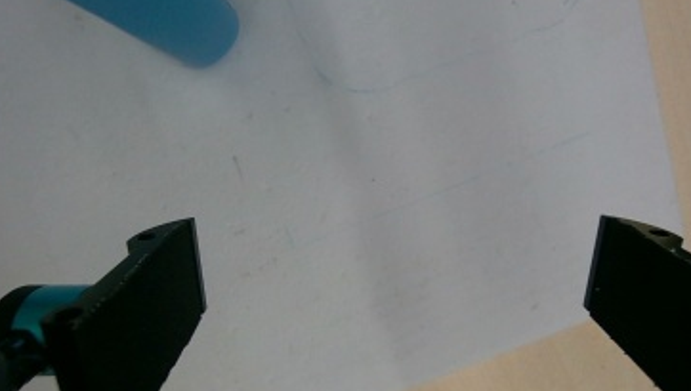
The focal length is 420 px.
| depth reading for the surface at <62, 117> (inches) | 9.4 |
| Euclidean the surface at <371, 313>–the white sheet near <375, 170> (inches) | 3.7 |
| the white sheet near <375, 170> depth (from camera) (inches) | 10.1 |
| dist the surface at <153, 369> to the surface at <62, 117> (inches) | 8.6 |
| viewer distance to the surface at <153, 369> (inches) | 3.0 |
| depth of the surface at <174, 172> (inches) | 9.8 |
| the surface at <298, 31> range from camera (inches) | 9.6 |
